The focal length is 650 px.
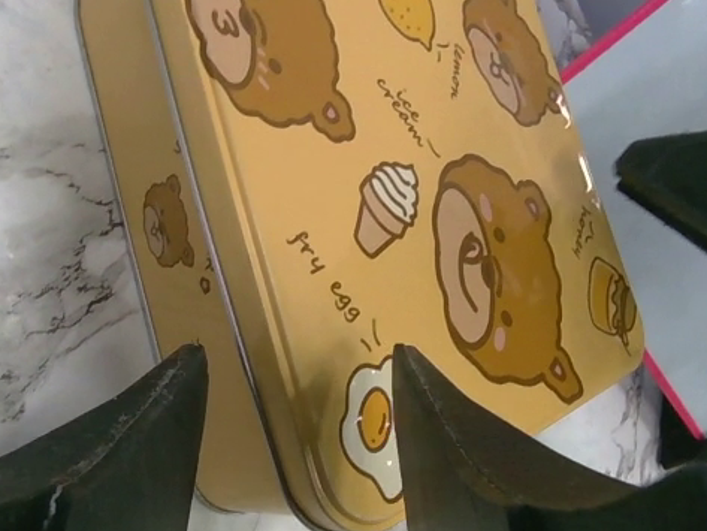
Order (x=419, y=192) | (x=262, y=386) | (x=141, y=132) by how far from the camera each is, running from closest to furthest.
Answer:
(x=262, y=386), (x=141, y=132), (x=419, y=192)

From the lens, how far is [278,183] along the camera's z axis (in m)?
0.159

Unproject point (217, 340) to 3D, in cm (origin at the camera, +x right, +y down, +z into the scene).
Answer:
(-3.3, 1.8, 15.7)

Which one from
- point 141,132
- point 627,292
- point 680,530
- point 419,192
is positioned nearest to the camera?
point 680,530

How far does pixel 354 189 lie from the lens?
0.178 metres

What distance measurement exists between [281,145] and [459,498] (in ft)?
0.356

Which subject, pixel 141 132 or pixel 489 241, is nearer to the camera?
pixel 141 132

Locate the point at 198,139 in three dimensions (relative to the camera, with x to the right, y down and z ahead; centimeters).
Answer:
(-3.7, -3.0, 15.2)

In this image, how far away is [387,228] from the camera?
18.4 cm

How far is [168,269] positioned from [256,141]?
43 mm

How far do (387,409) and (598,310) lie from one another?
0.123 meters

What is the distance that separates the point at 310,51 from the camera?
0.587ft

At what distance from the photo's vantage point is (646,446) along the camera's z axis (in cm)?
45.2

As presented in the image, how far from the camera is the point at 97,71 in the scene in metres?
0.189

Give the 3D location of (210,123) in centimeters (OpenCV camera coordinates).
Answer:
(-3.4, -3.3, 15.0)

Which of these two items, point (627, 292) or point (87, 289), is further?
point (627, 292)

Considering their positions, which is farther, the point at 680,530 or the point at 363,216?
the point at 363,216

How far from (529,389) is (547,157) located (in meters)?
0.097

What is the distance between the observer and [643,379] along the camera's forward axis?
47.1 cm

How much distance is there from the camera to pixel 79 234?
7.26 inches

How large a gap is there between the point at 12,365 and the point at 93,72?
0.294ft

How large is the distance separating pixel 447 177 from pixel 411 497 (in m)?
0.121

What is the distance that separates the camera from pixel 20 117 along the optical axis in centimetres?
17.9
